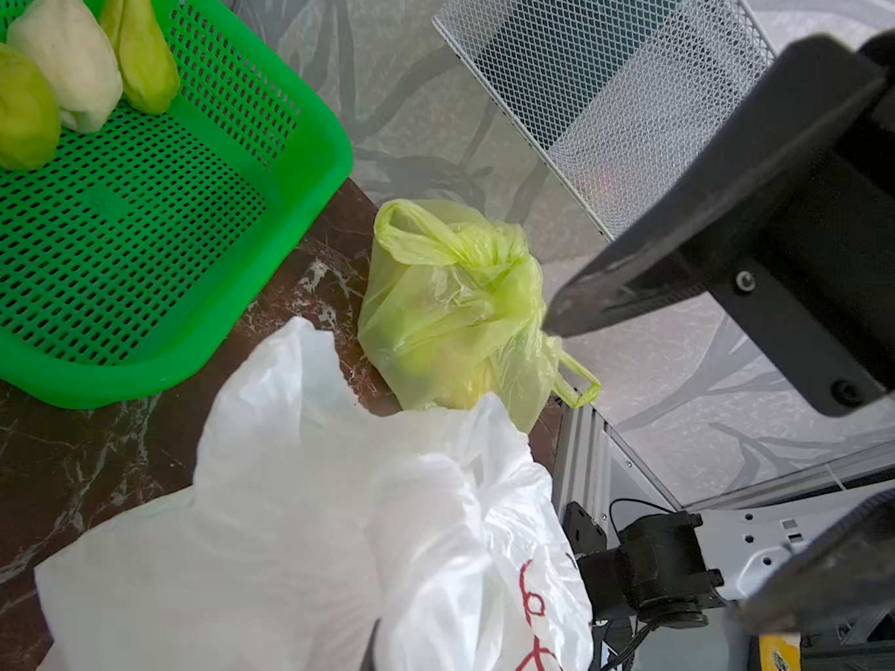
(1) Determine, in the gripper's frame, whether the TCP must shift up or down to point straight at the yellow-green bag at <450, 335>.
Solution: Down.
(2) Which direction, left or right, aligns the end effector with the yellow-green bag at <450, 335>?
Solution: Right.
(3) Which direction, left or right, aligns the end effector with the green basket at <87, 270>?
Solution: Left.
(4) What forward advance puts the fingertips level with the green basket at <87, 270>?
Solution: 0.258 meters.
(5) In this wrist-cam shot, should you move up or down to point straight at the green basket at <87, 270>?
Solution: Up.
